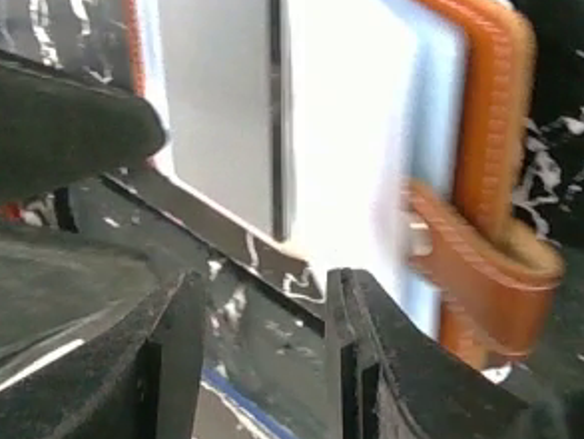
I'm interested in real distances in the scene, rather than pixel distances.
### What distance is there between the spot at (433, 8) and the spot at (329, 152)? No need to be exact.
About 5 centimeters

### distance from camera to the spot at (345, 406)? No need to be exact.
About 10 centimeters

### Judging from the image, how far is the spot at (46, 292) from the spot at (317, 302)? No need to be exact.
About 11 centimeters

